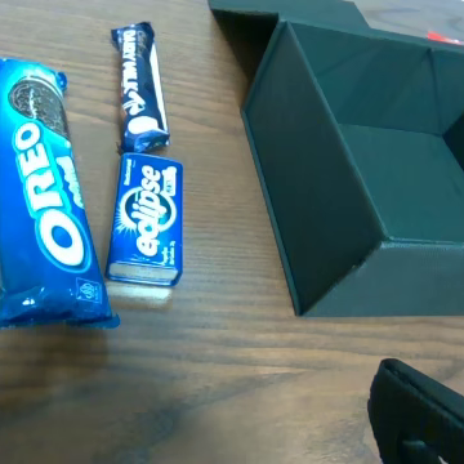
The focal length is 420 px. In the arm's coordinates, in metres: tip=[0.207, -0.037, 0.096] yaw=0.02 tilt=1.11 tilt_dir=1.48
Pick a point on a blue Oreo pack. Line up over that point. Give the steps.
Blue Oreo pack: at (53, 290)
Spot straight below the gripper: (117, 457)
Error right in the image ≈ -0.037 m
Error up in the image ≈ 0.058 m
Image right, in the arm's axes = (cos(yaw), sin(yaw)) = (cos(0.02), sin(0.02)) = (1.000, 0.020)
Image up, in the arm's axes = (-sin(yaw), cos(yaw)) = (-0.020, 1.000)
Move = error right * image right + error up * image up = -0.037 * (1.000, 0.020) + 0.058 * (-0.020, 1.000) = (-0.038, 0.057) m
Goal = tip + move = (0.207, -0.037) + (-0.038, 0.057) = (0.169, 0.020) m
Length of the move = sqrt((-0.038)^2 + 0.057^2) = 0.069 m
Lined up already (within 0.02 m)? 0.069 >= 0.02, so no
